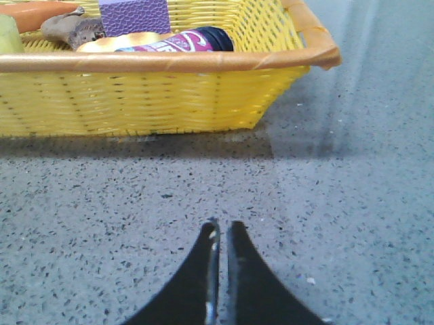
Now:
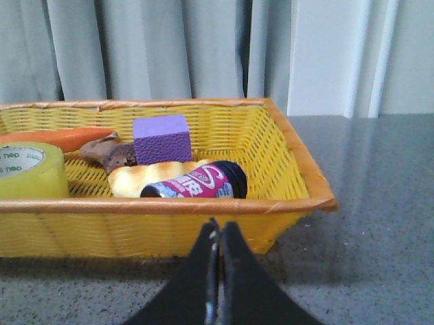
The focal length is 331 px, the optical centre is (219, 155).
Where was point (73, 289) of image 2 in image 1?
[41, 167]
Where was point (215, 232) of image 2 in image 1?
on the gripper
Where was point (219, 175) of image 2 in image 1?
[201, 41]
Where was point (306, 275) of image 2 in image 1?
[296, 150]
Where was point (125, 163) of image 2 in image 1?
[94, 39]
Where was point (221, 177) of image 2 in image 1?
[203, 44]
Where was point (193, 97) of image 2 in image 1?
out of view
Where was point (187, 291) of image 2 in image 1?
on the gripper
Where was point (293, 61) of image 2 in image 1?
out of view
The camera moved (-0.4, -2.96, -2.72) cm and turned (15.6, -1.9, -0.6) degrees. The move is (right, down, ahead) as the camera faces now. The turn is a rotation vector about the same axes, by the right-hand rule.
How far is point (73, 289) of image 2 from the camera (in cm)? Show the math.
Match in image 1: (41, 167)
Lens distortion: small
Corrected for the turn = (41, 167) rotated by (-15.6, 1.9, 0.6) degrees = (46, 258)
Disparity in y = 258 − 289 = -31 px
Pixels from centre = 258 − 155 = 103 px
Depth = (focal length × move down − pixels from centre × move ahead) ÷ disparity = (331 × (-2.96) − 103 × (-2.72)) ÷ (-31) = (-979.76 − (-280.16)) ÷ (-31) = -699.6 ÷ (-31) = 22.6 cm
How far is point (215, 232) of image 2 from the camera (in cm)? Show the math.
Match in image 1: it moves with the camera, so can't triangulate
Depth ≈ 10.2 cm
